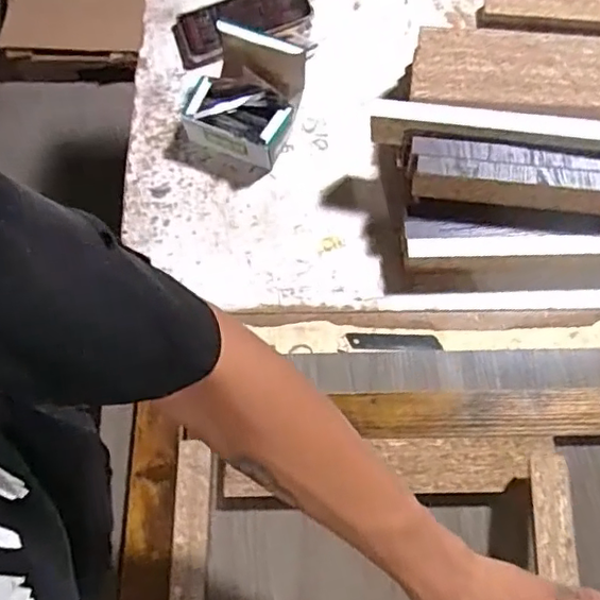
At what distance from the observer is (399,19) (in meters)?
0.783

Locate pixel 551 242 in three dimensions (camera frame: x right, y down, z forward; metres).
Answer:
(0.265, -0.060, 0.632)

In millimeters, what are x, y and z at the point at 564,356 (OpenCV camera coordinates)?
(275, 58, 628)

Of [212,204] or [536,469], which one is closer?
[536,469]

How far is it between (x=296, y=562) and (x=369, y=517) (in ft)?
0.725

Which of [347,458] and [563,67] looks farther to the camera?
[563,67]

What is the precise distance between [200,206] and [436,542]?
1.503 ft

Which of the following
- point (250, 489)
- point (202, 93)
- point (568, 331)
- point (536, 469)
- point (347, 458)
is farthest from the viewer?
point (202, 93)

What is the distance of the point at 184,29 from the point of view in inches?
30.67

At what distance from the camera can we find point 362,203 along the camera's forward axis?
0.708 m

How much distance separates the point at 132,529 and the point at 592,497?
1.458 ft

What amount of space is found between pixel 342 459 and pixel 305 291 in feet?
1.010

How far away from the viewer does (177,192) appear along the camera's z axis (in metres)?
0.728

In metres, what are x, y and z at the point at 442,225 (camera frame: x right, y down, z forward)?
(0.152, -0.079, 0.646)

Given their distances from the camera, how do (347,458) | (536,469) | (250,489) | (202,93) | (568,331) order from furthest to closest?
(202,93)
(568,331)
(250,489)
(536,469)
(347,458)

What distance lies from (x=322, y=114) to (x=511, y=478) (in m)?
0.461

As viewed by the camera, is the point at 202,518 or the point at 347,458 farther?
the point at 202,518

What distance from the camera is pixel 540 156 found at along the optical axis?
0.599m

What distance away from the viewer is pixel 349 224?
0.706 meters

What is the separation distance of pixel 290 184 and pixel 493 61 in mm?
264

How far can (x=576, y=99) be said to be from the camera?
633 millimetres

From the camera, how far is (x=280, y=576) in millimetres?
584

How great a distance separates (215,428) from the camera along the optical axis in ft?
1.267
